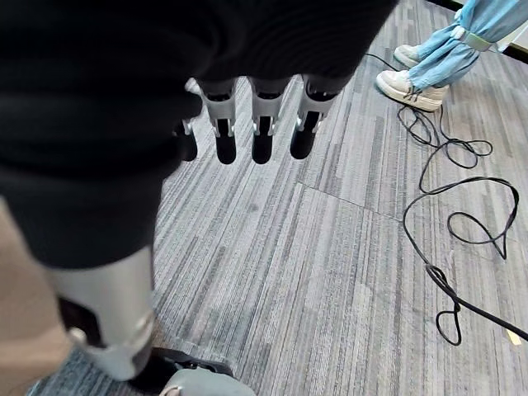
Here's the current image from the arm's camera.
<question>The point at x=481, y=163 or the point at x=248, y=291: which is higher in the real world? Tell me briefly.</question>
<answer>Of the point at x=481, y=163 and the point at x=248, y=291, the point at x=481, y=163 is higher.</answer>
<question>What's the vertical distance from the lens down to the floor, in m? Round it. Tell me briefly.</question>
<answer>The camera is 0.61 m above the floor.</answer>
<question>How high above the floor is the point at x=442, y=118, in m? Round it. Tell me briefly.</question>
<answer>The point at x=442, y=118 is 0.57 m above the floor.</answer>
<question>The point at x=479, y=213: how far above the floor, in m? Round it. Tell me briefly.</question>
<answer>Relative to the floor, the height of the point at x=479, y=213 is 0.55 m.</answer>
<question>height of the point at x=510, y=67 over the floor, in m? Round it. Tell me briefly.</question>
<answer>Relative to the floor, the height of the point at x=510, y=67 is 0.58 m.</answer>
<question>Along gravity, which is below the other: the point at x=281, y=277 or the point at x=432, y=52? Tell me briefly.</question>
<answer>The one that's lower is the point at x=281, y=277.</answer>
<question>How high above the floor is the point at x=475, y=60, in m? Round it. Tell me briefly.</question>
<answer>Measured up from the floor, the point at x=475, y=60 is at 0.58 m.</answer>
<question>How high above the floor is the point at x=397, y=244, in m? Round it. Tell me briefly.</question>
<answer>Relative to the floor, the height of the point at x=397, y=244 is 0.54 m.</answer>
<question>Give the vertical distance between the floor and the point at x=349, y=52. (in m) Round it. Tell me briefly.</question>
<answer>Measured up from the floor, the point at x=349, y=52 is at 0.58 m.</answer>
